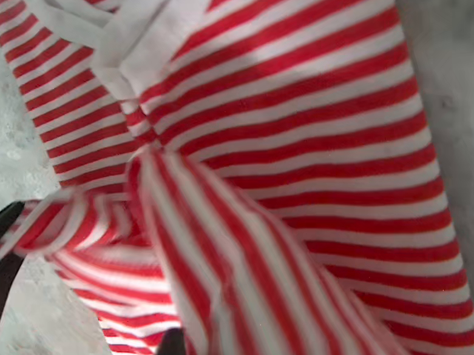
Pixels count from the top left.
1. Distance from camera to the spot at (388, 252): does it exceed 90mm?
Yes.
2. How far are the spot at (72, 158) and the spot at (261, 10) from each other? (in millimetres)
146mm.
3. Determine the distance from the spot at (388, 252) to the spot at (68, 18). (in millimetres)
148mm.
